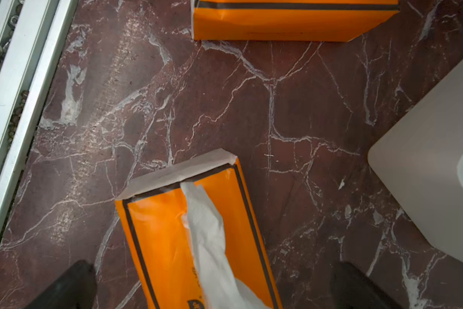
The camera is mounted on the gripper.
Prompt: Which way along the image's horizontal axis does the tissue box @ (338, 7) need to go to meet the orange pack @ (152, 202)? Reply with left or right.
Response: left

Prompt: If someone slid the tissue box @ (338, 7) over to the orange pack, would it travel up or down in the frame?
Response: down

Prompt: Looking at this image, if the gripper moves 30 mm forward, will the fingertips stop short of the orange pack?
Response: yep

